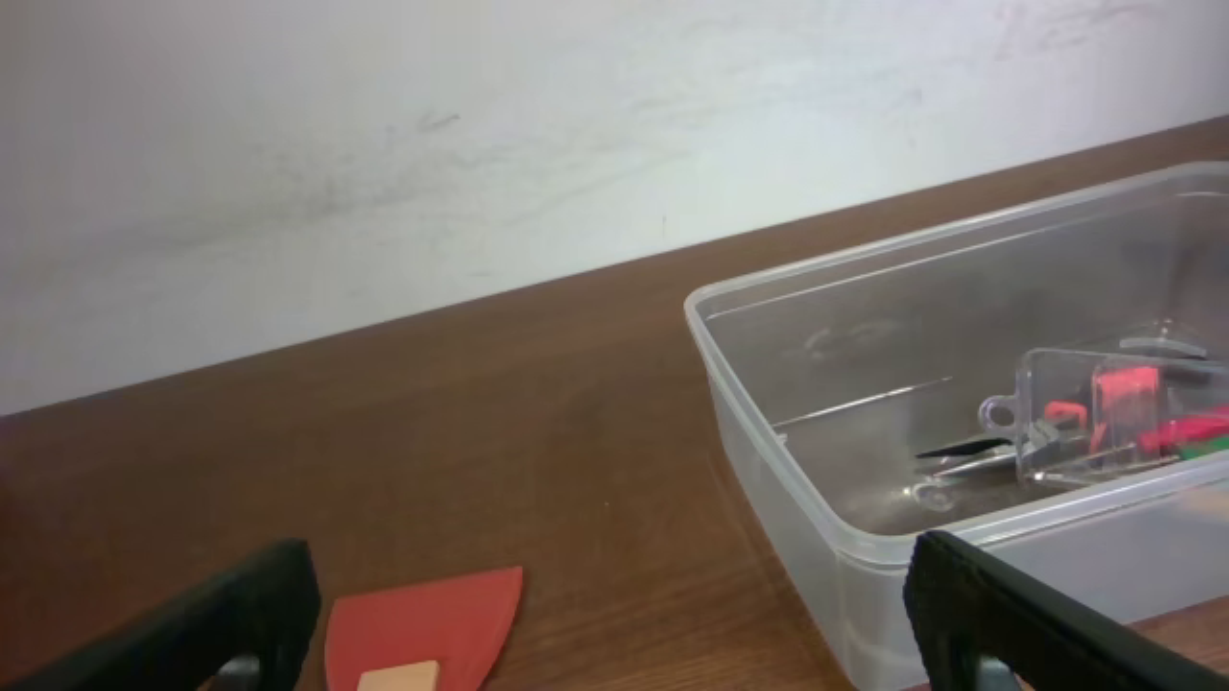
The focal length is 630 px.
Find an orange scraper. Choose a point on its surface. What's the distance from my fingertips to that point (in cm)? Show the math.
Where the fingertips would meet: at (610, 567), depth ~ 9.5 cm
Orange scraper: at (436, 622), depth ~ 29.0 cm
Forward = object depth - fingertip depth = 29.0 - 9.5 = 19.5 cm
Right of the fingertips ~ -8.3 cm
Down from the fingertips ~ 9.5 cm
Total distance = sqrt(forward**2 + right**2 + down**2) = sqrt(19.5**2 + (-8.3)**2 + 9.5**2) = 23.2 cm
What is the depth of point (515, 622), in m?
0.291
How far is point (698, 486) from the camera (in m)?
0.345
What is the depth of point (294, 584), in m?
0.089
